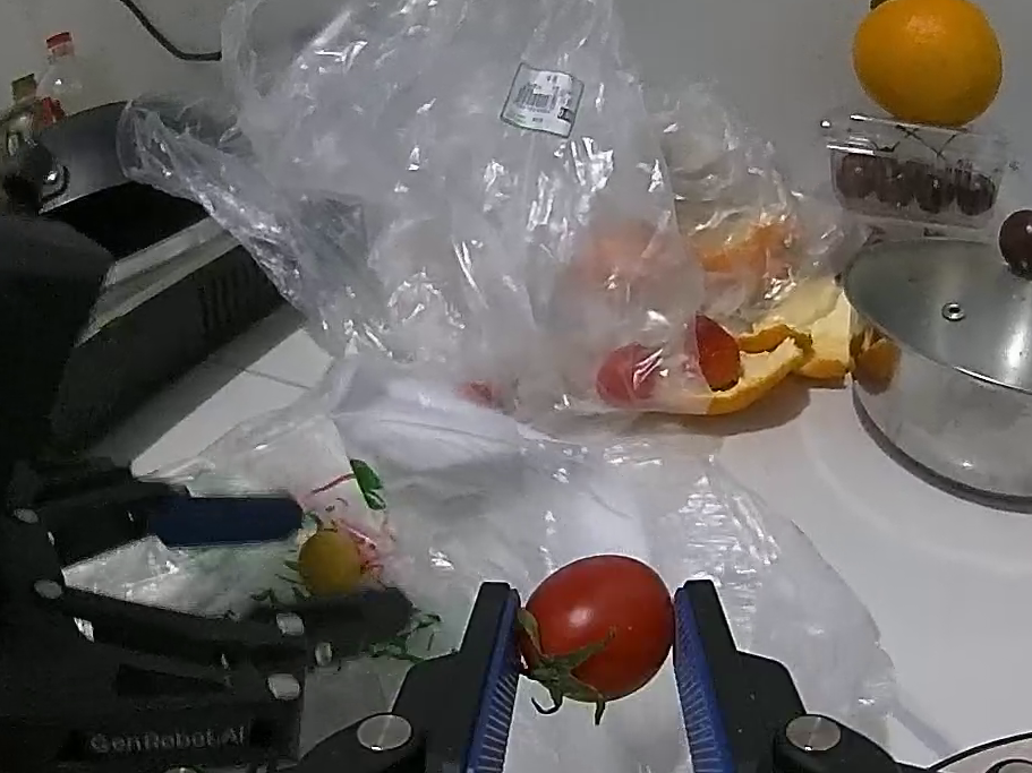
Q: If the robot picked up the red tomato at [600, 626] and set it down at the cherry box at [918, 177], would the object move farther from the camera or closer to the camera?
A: Farther
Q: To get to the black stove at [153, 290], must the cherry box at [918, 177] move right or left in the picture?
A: Left
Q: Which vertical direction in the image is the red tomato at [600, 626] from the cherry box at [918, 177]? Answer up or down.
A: Down
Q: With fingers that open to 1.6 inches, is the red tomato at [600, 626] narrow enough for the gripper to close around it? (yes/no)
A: Yes
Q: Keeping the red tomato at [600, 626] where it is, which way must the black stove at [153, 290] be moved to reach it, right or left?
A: Right
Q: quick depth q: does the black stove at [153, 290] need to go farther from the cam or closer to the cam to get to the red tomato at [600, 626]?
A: Closer
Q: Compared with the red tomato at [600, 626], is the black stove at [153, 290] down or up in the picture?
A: Up
